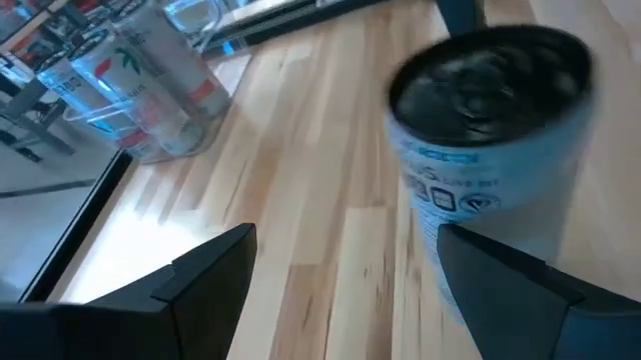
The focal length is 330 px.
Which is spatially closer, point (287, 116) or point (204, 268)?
point (204, 268)

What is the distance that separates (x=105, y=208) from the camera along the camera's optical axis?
0.449 metres

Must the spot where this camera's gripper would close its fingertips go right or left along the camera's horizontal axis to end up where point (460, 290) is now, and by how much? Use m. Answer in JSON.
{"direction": "right", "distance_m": 0.030}

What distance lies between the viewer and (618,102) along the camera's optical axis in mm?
237

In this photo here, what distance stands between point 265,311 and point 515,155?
0.224m

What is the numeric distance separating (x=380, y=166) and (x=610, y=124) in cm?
16.9

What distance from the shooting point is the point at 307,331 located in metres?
0.232

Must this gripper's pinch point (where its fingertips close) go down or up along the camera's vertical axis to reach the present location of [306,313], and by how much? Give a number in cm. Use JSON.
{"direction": "down", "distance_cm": 7.8}

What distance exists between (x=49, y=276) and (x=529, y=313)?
1.654 feet

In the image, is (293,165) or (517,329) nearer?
(517,329)

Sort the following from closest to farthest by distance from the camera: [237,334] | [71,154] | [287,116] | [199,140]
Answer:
[237,334] → [287,116] → [199,140] → [71,154]

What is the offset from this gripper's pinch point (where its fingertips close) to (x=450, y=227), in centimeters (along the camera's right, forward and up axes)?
(3.0, -0.7, 0.5)

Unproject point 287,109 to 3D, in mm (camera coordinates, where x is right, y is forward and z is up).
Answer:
(-44, 407, 92)

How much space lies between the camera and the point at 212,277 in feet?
0.239

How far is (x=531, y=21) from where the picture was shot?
1.054 feet

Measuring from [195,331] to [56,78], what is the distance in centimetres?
43.2

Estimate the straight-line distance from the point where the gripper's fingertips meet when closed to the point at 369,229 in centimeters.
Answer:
15.5

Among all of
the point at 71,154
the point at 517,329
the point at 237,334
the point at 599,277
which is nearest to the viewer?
the point at 517,329

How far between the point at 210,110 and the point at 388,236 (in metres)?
0.320

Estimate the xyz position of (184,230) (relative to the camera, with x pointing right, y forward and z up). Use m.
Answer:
(-0.151, 0.353, -0.052)

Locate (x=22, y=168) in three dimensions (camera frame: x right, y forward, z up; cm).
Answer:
(-305.9, 327.1, 14.8)

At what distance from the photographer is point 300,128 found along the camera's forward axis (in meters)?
0.373

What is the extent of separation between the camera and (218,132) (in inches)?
17.42

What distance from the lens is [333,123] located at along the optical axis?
0.356m

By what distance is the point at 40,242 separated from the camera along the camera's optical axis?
2.421 meters

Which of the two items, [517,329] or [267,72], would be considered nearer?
[517,329]

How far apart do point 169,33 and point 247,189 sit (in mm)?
215
